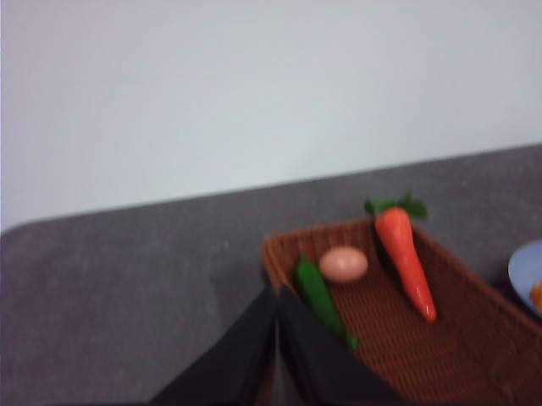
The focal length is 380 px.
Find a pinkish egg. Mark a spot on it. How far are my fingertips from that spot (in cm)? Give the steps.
Where the fingertips would meet: at (280, 295), depth ~ 12.3 cm
Pinkish egg: at (343, 264), depth ~ 45.6 cm
Forward = object depth - fingertip depth = 45.6 - 12.3 = 33.3 cm
Right of the fingertips ~ 7.7 cm
Down from the fingertips ~ 4.3 cm
Total distance = sqrt(forward**2 + right**2 + down**2) = sqrt(33.3**2 + 7.7**2 + 4.3**2) = 34.4 cm
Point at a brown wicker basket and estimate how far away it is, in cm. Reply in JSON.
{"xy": [457, 338], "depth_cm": 38.2}
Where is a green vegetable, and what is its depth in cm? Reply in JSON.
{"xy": [319, 297], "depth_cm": 41.0}
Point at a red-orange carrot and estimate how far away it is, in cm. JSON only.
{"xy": [405, 259], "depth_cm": 44.4}
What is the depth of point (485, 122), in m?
0.872
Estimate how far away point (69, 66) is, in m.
0.634
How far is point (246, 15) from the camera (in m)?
0.662
